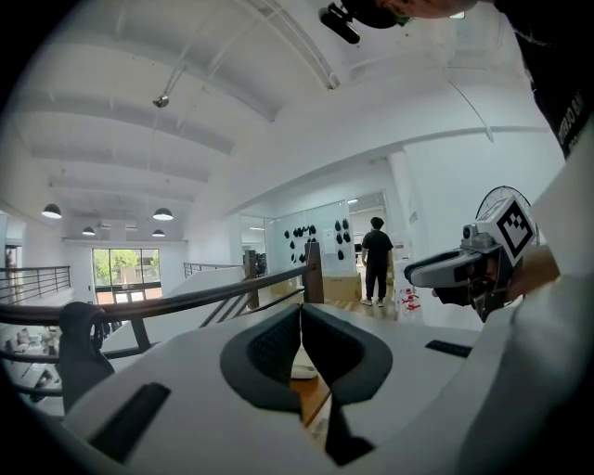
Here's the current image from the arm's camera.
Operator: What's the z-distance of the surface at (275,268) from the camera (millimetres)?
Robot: About 4200 mm.
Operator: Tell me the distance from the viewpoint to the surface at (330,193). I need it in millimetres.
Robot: The surface at (330,193) sits about 3506 mm away.
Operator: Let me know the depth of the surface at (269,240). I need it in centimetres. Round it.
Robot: The depth is 431 cm.
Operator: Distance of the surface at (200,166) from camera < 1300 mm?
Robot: No
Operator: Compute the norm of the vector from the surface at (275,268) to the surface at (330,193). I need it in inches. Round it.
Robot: Just about 107 in.
